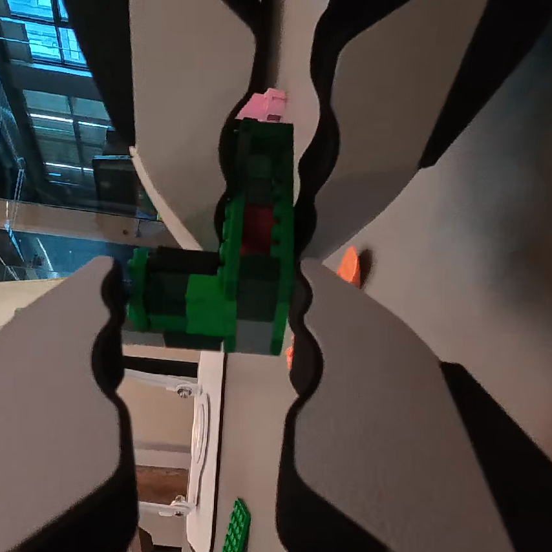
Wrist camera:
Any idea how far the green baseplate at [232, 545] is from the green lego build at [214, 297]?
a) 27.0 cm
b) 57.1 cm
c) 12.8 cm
a
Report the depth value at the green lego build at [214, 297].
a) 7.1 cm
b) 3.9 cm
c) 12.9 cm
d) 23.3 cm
c
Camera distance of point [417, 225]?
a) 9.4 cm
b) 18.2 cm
b
